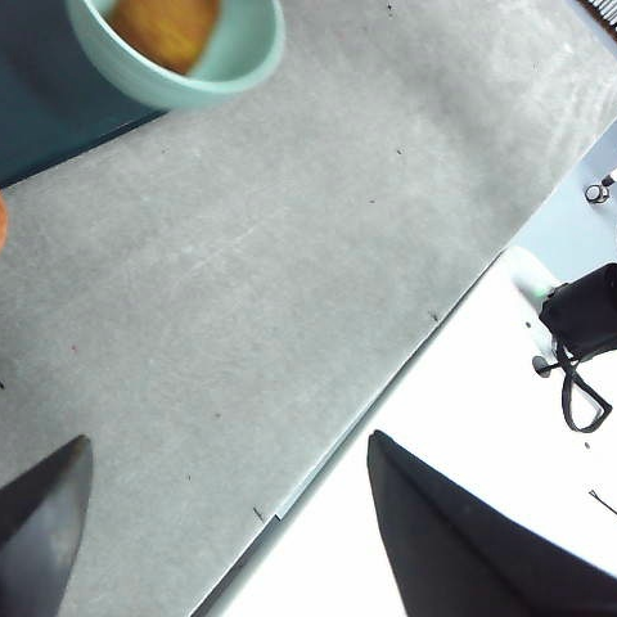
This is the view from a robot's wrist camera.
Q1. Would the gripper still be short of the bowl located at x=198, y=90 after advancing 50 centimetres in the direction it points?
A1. nope

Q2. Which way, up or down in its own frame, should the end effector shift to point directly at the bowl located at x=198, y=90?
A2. up

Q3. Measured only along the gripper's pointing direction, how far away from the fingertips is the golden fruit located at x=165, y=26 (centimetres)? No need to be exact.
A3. approximately 31 centimetres

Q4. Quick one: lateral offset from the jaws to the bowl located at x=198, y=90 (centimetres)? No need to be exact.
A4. left: 2 centimetres

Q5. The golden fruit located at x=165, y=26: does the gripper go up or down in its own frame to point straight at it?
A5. up

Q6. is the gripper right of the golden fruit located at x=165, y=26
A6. yep

